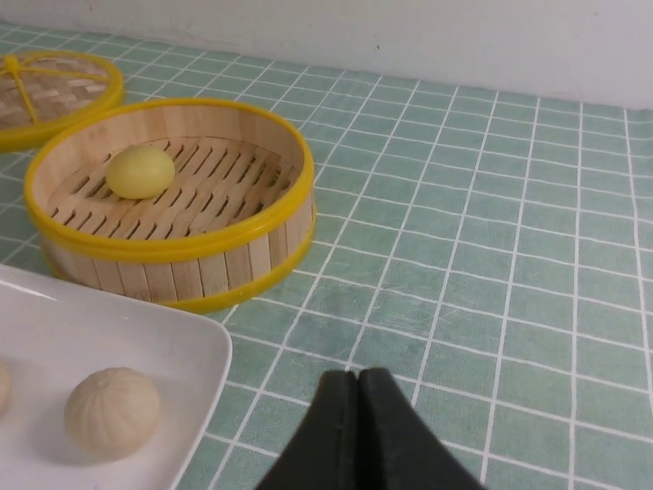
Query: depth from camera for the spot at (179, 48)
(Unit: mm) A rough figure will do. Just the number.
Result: 894
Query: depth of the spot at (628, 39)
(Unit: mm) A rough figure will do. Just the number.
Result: 688
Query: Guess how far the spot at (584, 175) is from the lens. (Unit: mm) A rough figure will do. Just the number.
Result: 617
